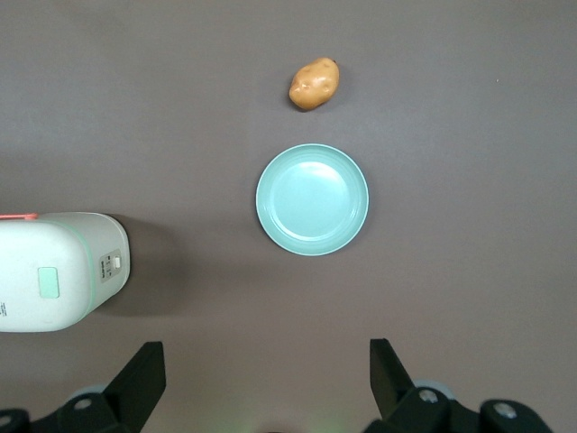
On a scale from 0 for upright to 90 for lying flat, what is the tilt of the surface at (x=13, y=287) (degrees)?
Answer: About 89°
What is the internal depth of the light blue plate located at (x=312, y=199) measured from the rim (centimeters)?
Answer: About 1.5 cm
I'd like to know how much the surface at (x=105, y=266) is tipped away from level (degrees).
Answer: About 88°
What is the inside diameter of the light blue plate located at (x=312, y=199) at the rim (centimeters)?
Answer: About 18.4 cm
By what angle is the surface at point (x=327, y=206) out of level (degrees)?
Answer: About 1°
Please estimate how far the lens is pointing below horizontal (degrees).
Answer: About 83°
